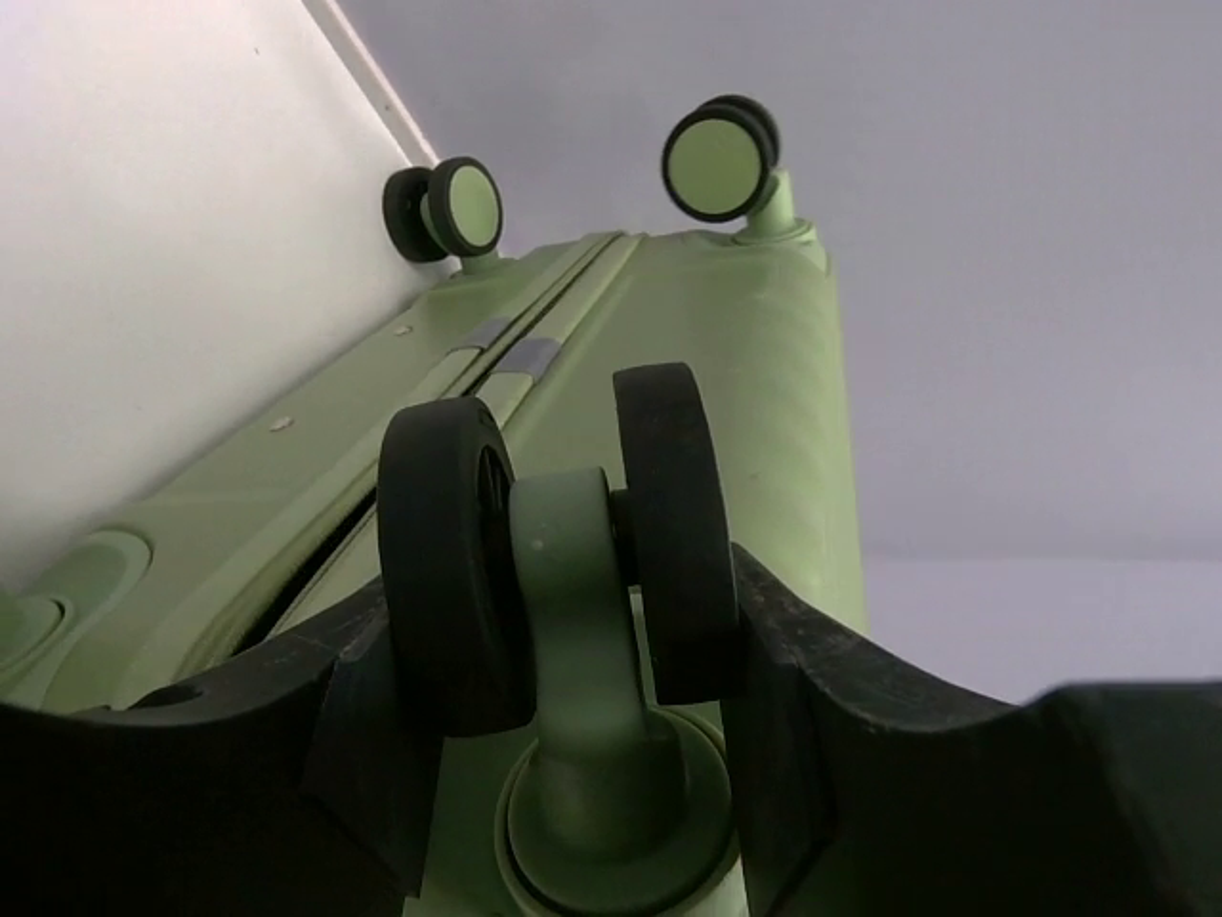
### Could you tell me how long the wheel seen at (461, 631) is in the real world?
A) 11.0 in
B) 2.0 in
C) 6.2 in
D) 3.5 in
B

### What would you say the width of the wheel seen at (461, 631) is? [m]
0.020 m

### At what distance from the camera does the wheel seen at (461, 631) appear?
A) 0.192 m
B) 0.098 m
B

